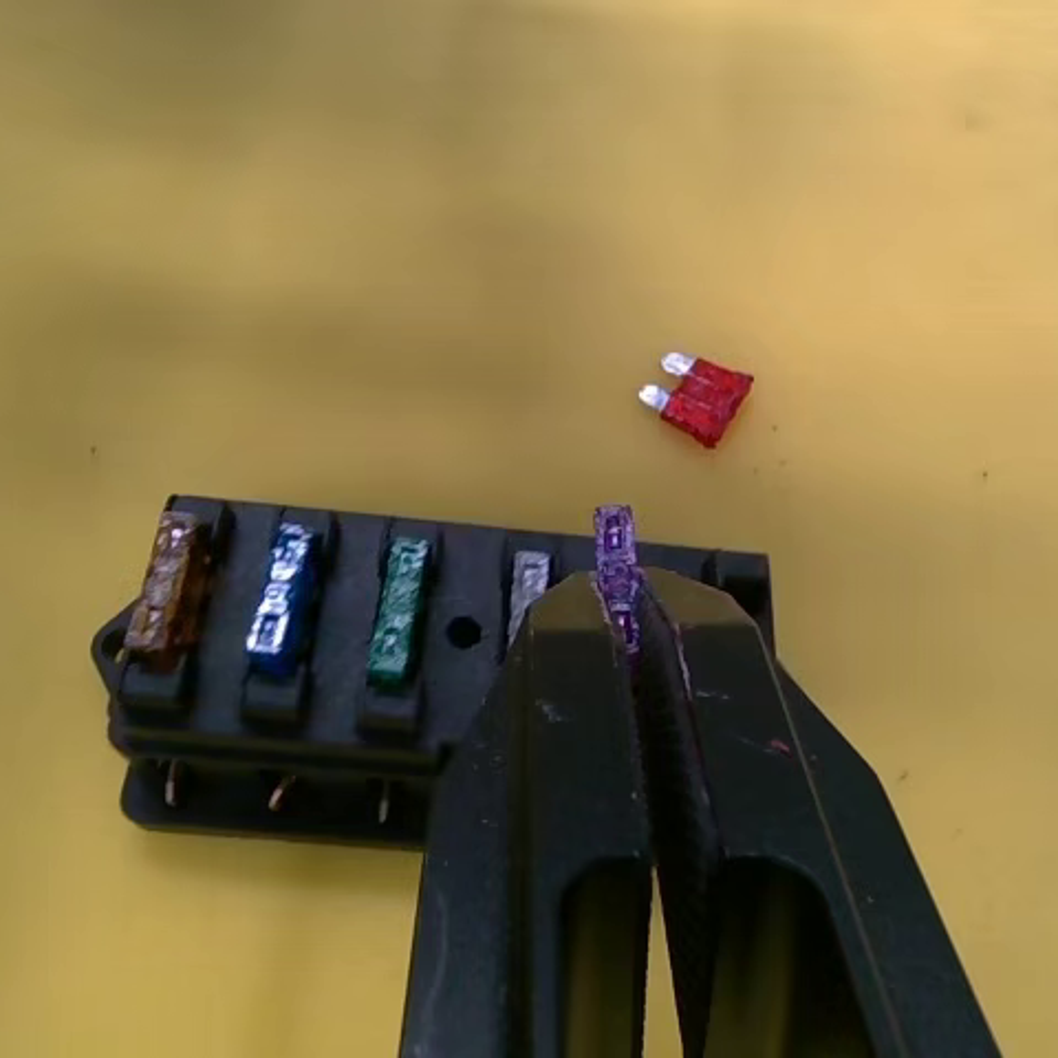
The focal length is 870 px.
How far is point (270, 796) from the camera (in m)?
0.118
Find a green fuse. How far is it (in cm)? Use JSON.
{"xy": [402, 596], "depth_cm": 11.6}
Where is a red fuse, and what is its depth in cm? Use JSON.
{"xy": [702, 406], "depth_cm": 16.2}
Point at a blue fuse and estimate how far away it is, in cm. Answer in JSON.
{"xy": [281, 622], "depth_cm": 11.1}
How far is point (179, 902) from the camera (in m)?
0.116
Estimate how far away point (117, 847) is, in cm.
11.8
